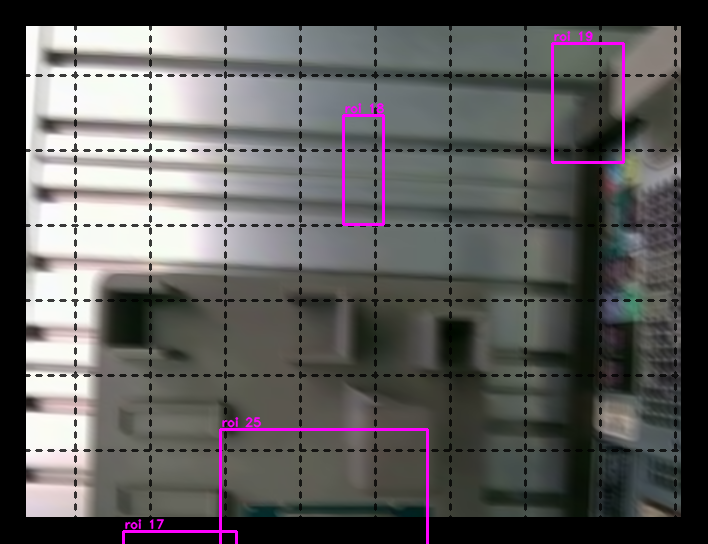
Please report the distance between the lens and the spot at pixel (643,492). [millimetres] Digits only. 322
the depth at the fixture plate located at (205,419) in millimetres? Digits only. 326
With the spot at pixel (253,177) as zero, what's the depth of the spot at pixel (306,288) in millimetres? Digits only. -49
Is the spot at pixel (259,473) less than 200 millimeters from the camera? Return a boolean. False
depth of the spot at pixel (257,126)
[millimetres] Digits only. 365
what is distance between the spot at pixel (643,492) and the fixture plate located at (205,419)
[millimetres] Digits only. 233
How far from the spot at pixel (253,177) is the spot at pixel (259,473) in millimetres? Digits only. 167
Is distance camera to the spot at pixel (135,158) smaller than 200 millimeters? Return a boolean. False
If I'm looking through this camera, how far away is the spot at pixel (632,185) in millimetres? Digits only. 327
